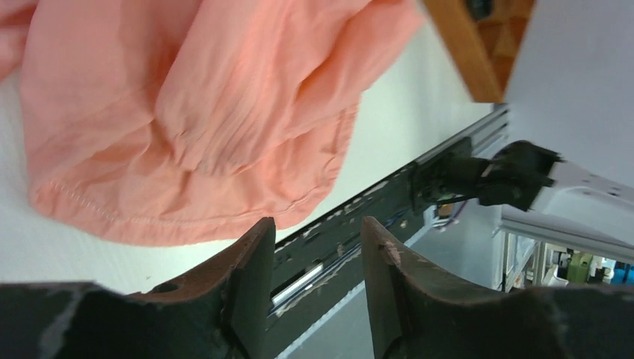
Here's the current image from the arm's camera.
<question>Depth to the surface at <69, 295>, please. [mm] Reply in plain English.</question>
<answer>Seen from the camera, the surface at <69, 295> lies at a depth of 33 mm.</answer>
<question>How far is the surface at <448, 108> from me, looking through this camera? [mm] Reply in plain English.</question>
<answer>Along the camera's viewing axis, the surface at <448, 108> is 517 mm out.</answer>
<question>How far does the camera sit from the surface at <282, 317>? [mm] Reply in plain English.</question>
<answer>From where the picture was taken, the surface at <282, 317> is about 335 mm away.</answer>
